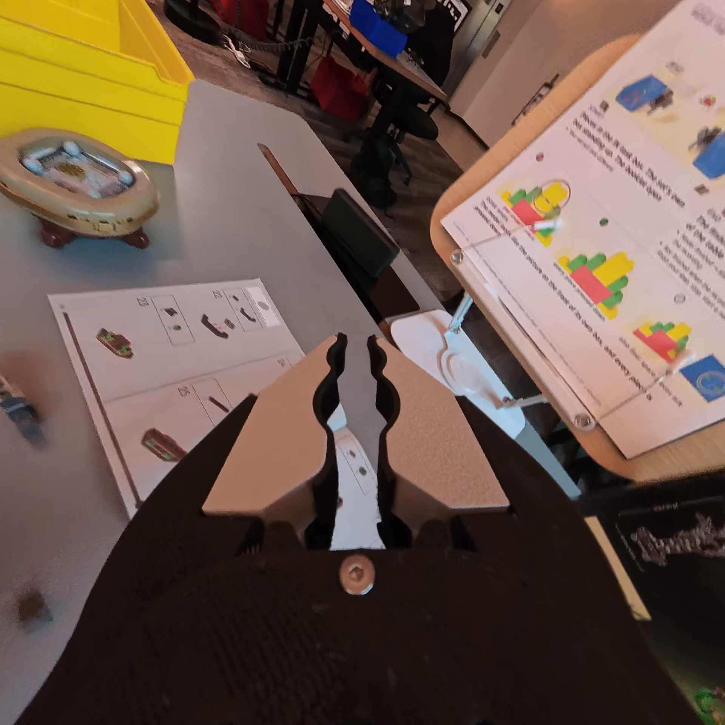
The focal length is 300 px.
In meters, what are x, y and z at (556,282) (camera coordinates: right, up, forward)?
(0.180, 0.075, 0.283)

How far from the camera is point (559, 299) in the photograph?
282 mm

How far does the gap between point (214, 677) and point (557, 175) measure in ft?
1.249

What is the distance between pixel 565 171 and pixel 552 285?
0.338 ft

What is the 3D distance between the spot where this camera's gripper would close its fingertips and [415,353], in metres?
0.279

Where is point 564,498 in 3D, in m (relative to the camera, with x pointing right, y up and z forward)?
(0.044, -0.029, 0.066)

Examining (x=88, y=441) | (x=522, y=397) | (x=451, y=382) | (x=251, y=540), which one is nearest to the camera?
(x=251, y=540)

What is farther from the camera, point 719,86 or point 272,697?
point 719,86

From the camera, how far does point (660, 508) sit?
207 millimetres

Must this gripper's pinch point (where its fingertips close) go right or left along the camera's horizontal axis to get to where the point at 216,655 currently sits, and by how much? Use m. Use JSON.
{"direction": "left", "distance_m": 0.019}

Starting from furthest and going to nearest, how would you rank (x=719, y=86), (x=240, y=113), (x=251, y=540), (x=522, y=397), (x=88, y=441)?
(x=522, y=397) > (x=240, y=113) > (x=719, y=86) > (x=88, y=441) > (x=251, y=540)

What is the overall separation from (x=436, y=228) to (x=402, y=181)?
3.006 metres

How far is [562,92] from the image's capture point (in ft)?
0.917

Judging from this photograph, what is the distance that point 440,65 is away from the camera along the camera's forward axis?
245.8 cm

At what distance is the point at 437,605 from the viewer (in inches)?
1.83

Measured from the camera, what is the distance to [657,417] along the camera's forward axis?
9.90 inches

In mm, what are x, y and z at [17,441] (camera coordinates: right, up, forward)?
(-208, -48, 183)

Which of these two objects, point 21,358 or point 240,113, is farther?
point 240,113

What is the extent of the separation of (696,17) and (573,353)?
0.268m

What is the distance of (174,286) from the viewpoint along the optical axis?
290 millimetres

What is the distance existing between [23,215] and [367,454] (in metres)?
0.362

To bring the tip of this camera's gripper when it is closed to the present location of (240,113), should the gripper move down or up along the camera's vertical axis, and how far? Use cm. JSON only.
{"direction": "up", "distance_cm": 41.9}

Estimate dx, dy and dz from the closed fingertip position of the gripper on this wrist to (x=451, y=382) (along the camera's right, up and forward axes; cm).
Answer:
(12.5, -4.1, 26.7)

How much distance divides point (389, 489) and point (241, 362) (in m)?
0.245

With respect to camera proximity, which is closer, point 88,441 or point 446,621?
point 446,621

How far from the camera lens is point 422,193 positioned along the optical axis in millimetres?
2987

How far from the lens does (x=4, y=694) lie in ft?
0.456
